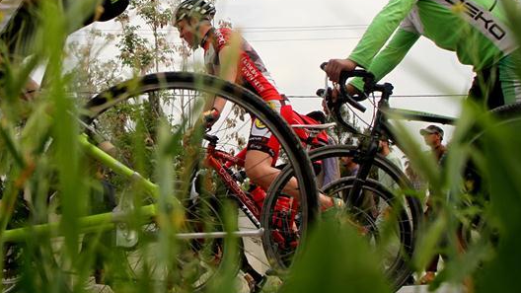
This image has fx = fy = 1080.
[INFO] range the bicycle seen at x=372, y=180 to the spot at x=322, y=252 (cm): 386
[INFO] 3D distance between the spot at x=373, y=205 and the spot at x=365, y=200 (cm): 6
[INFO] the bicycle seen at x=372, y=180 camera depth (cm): 505
